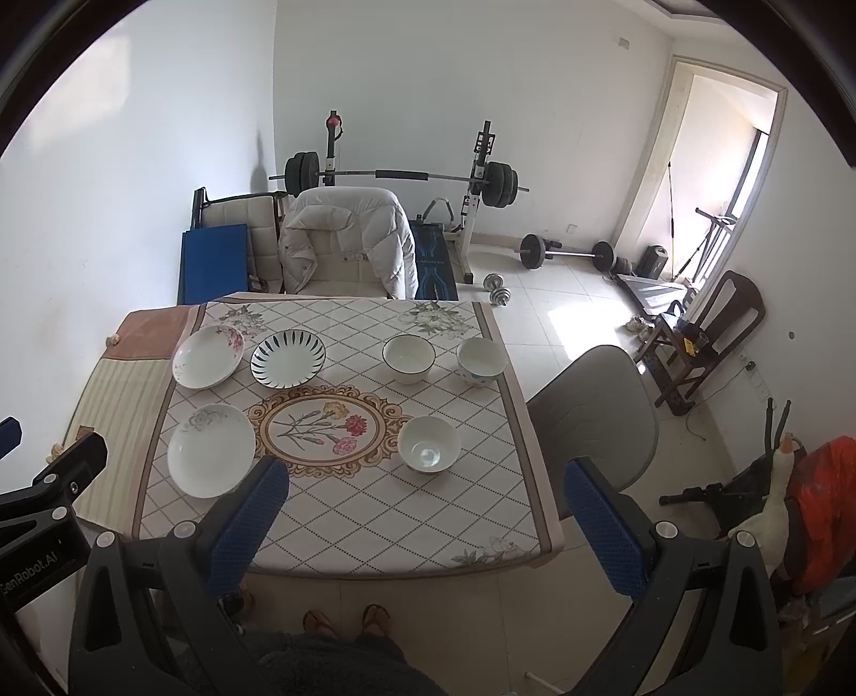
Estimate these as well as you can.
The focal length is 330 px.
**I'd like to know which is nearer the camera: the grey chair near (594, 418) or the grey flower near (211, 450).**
the grey flower

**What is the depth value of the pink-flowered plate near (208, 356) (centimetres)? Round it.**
72 cm

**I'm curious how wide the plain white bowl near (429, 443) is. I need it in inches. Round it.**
5 in

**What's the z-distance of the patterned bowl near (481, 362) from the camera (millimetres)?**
755 mm

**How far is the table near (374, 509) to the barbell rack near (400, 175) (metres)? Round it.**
1.97 m

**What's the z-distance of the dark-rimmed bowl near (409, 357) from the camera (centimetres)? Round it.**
76 cm

